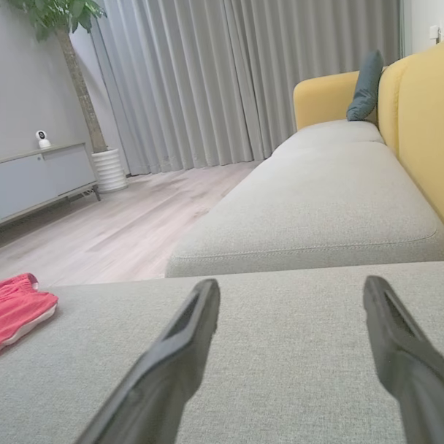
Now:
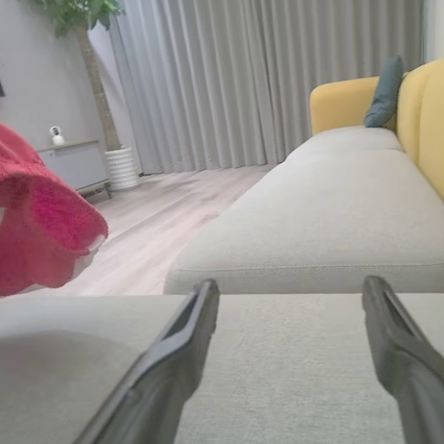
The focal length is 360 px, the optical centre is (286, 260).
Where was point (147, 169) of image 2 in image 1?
[134, 169]
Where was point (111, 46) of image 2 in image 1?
[93, 48]
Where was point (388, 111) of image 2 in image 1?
[368, 104]
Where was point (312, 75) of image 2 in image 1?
[294, 71]
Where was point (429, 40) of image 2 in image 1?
[406, 34]
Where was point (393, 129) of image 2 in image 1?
[374, 122]
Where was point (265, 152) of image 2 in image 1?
[251, 148]
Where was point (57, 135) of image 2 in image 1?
[43, 139]
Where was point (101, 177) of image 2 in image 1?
[89, 179]
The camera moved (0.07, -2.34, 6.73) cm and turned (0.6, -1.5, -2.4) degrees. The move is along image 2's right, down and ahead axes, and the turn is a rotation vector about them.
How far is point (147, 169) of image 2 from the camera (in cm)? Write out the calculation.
Same point in image 1: (134, 169)
Lens distortion: small
With the camera's turn undone = (134, 169) rotated by (-0.6, 1.5, 2.4) degrees = (149, 168)
Disparity in x = 149 − 147 = 2 px, too small to triangulate
Estimated depth ≈ 415.2 cm
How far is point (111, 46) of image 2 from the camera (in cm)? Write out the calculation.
Same point in image 1: (93, 48)
Lens distortion: too large to triangulate
Estimated depth ≈ 363.7 cm
